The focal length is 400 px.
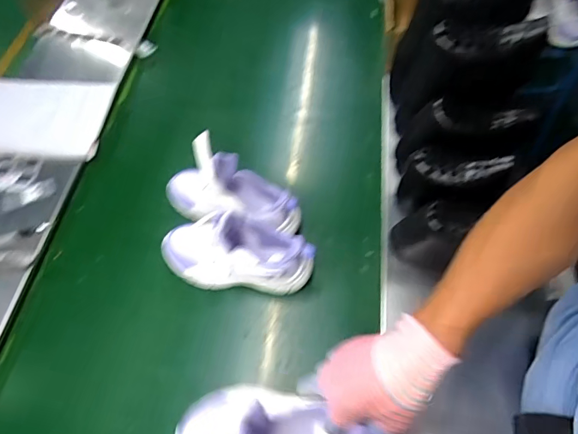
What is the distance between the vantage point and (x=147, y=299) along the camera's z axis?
0.670 meters

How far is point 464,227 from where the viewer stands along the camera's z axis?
0.498 m

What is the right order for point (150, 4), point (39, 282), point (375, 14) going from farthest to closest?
point (150, 4) → point (375, 14) → point (39, 282)

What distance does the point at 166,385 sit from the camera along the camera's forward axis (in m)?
0.590

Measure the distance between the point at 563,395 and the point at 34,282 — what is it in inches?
29.38

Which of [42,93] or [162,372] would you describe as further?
[42,93]

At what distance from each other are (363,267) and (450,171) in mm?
210

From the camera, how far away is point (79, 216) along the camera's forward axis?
727mm

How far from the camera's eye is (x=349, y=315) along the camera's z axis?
638 mm

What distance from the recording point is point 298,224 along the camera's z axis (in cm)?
67.3

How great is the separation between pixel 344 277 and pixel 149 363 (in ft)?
1.081

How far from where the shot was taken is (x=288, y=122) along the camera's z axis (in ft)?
2.750

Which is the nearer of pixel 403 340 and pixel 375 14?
pixel 403 340

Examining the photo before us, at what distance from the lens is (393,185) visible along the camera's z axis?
69.3cm

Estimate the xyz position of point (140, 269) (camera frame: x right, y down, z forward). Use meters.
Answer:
(-0.259, 0.091, 0.700)

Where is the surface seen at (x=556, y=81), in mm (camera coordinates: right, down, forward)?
(737, -373, 1107)

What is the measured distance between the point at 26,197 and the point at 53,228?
0.276ft

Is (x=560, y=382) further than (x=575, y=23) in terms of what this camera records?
No

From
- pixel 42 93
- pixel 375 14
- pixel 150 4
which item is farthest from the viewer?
pixel 150 4

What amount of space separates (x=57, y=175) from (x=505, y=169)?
0.737m

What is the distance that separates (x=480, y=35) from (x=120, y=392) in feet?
2.342

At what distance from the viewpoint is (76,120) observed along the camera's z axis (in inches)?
36.54

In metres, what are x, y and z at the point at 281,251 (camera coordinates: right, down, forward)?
(-0.012, 0.055, 0.648)
